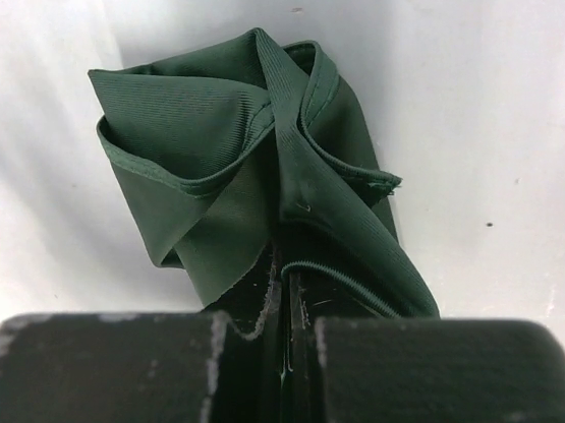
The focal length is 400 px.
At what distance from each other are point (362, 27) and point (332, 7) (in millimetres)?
11

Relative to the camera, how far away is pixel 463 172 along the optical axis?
0.416 ft

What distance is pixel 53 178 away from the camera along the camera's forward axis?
191mm

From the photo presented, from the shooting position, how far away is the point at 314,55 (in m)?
0.121

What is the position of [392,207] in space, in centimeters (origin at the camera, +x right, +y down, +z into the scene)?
(3.9, -0.2, 14.1)

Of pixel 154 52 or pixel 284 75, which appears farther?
pixel 154 52

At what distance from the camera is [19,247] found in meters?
0.228

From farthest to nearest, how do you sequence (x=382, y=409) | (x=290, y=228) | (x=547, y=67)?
(x=290, y=228), (x=547, y=67), (x=382, y=409)

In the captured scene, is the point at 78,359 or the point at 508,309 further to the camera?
the point at 508,309

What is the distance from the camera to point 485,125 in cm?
11.8

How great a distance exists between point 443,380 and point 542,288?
0.134 metres

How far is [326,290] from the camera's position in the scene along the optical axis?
3.78 inches

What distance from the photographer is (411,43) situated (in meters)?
0.113

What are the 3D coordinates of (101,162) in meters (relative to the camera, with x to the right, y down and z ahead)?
(-0.080, -0.022, 0.175)

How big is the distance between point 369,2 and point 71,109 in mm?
126

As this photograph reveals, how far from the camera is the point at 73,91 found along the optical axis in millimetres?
160

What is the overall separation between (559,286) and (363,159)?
0.272ft

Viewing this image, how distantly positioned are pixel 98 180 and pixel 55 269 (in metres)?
0.079

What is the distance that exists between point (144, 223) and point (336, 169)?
82mm

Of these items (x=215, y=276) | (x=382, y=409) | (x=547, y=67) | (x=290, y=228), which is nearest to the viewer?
(x=382, y=409)

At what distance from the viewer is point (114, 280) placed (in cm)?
21.5

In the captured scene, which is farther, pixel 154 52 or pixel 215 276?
pixel 215 276

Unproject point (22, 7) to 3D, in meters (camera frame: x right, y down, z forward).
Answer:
(-0.098, -0.077, 0.148)
